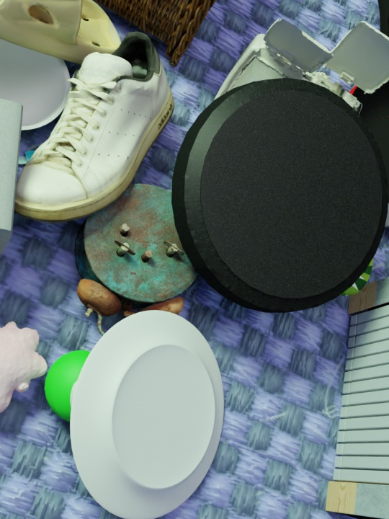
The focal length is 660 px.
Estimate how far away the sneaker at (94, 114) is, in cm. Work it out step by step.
Edges: (147, 36), (36, 219)
Physical size across the line of sight ~ 20.4 cm
Size in the image = sqrt((147 - 36)**2 + (219 - 36)**2) = 214 px
Depth = focal length * physical size / size in the image = 660 * 20.4 / 214 = 62.9 cm
